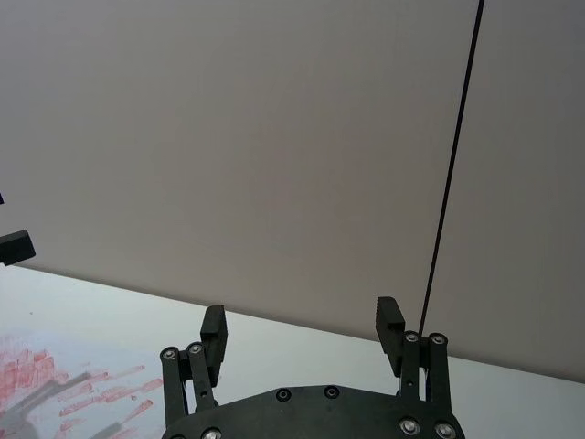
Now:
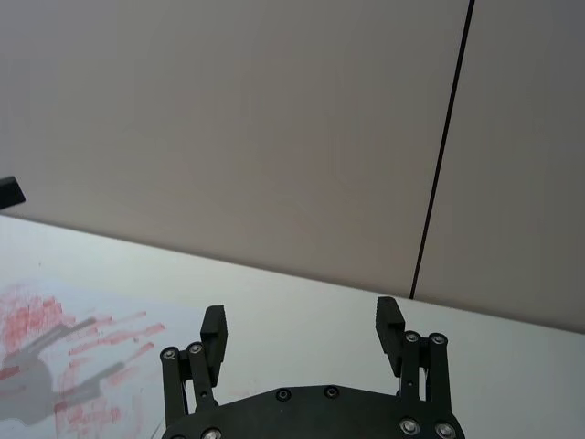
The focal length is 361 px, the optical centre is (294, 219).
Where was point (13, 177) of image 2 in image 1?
[25, 231]
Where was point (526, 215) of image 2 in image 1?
[527, 264]
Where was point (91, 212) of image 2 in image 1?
[88, 258]
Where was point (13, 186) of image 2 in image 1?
[25, 240]
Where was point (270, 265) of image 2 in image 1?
[271, 314]
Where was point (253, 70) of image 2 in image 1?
[260, 123]
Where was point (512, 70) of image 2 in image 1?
[507, 128]
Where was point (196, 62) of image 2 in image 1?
[203, 115]
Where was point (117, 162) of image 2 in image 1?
[119, 208]
